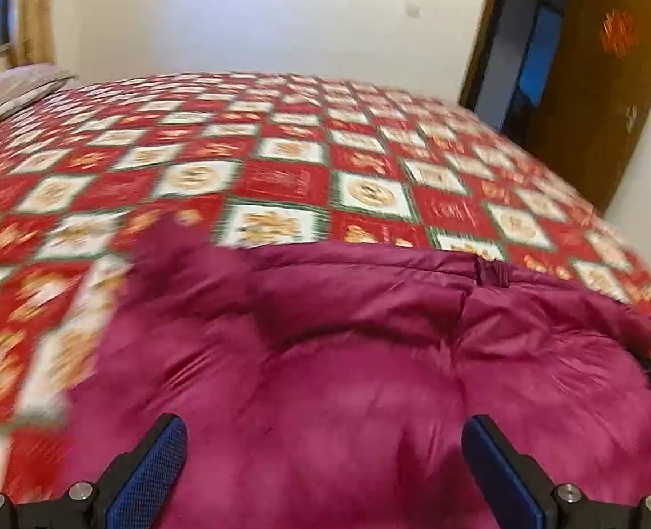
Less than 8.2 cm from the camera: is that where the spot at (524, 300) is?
Nope.
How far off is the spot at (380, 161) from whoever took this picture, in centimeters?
47.0
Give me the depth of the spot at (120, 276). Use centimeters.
23.1
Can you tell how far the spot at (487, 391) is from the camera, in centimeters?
15.0
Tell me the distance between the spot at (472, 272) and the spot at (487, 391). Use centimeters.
8.4
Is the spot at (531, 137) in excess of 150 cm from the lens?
Yep.
